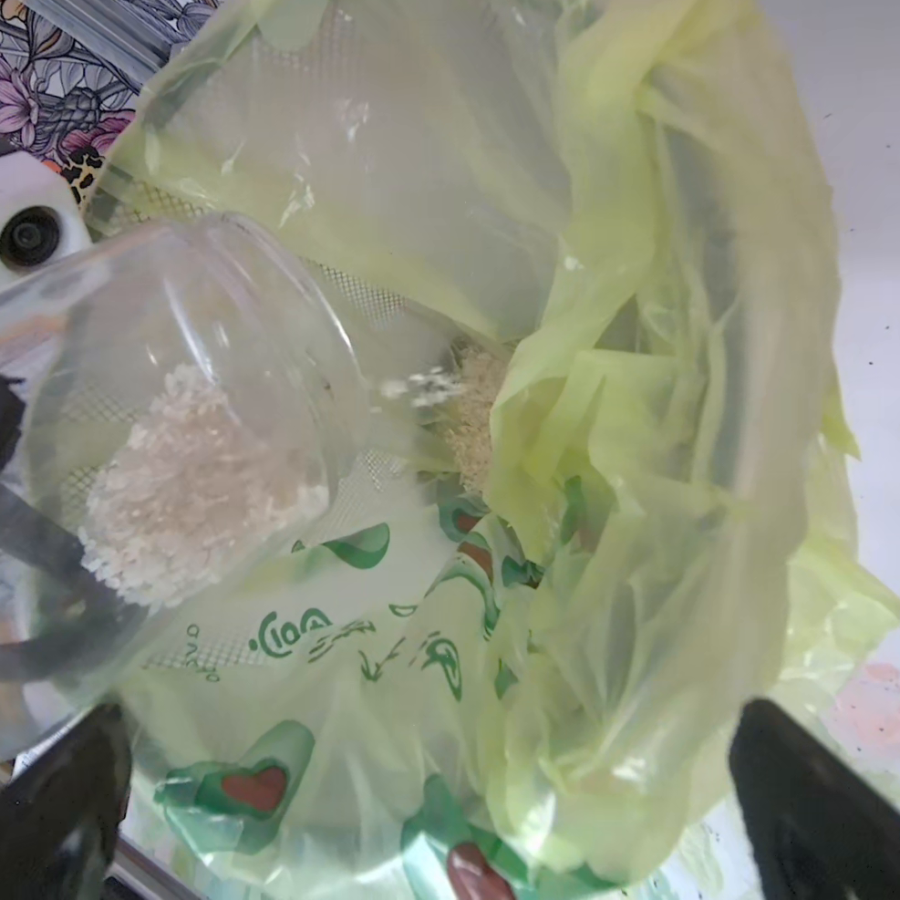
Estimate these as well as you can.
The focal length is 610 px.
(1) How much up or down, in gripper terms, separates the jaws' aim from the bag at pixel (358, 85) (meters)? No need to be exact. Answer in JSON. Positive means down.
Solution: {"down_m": -0.08}
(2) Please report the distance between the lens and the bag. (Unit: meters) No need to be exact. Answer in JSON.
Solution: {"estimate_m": 0.20}
